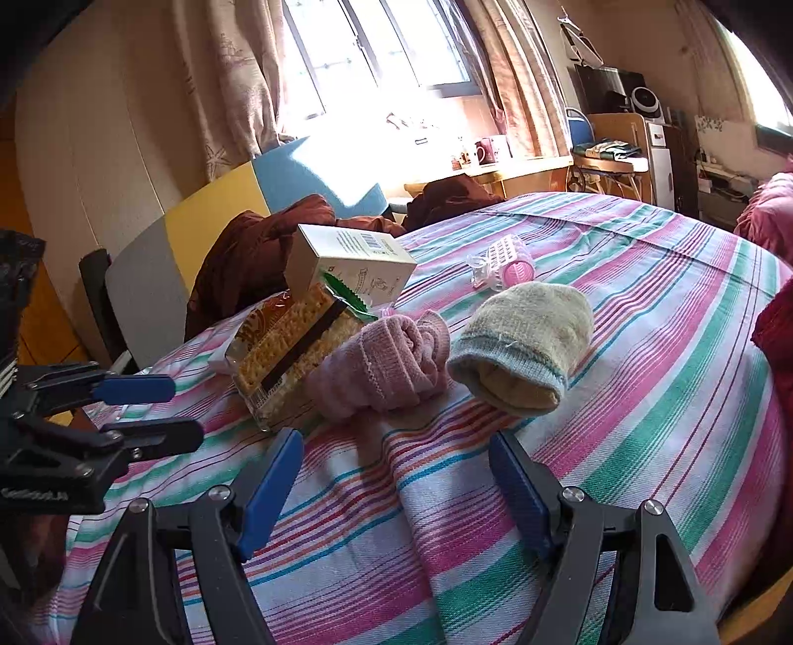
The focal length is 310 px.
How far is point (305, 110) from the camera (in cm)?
100.4
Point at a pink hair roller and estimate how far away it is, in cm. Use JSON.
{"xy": [505, 263], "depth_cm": 22.2}
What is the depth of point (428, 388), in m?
0.151
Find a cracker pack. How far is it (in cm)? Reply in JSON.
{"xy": [292, 347], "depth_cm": 18.5}
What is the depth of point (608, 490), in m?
0.083
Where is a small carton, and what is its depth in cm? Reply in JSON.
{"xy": [347, 260], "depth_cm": 21.1}
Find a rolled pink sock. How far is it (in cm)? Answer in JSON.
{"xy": [386, 362], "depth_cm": 14.2}
